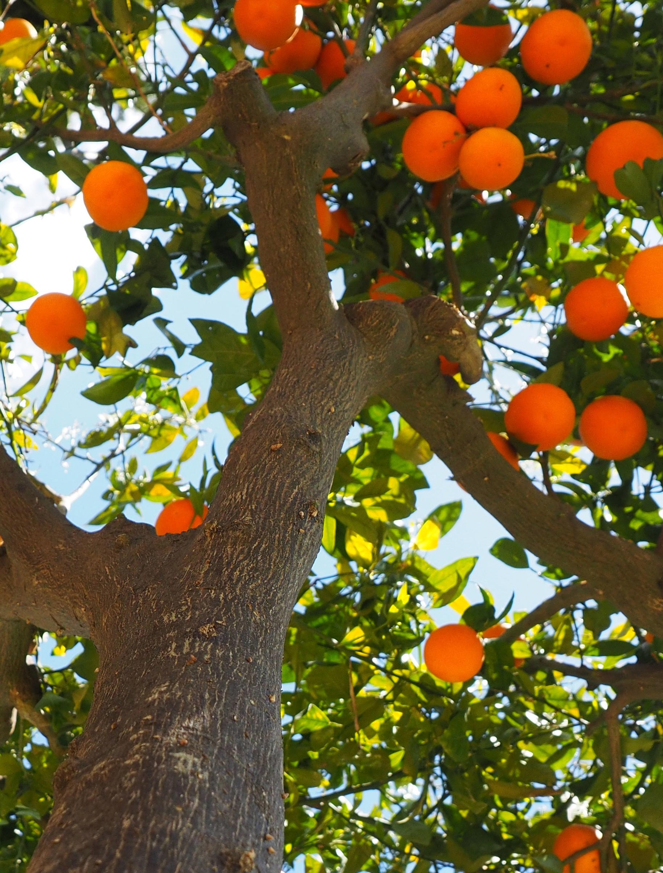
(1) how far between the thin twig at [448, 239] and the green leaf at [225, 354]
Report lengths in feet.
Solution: 0.8 ft
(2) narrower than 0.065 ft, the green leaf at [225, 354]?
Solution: no
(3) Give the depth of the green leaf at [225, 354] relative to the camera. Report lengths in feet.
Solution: 4.0 ft
